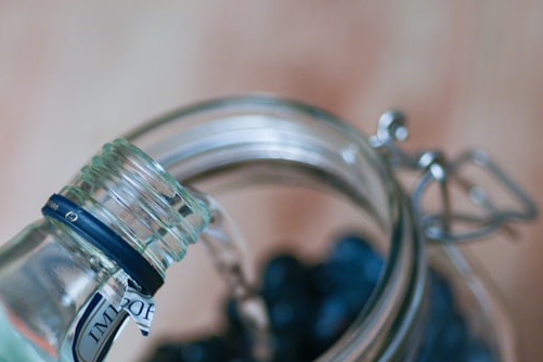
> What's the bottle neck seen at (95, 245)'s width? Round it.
3cm.
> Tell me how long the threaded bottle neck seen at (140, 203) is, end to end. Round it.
3cm.
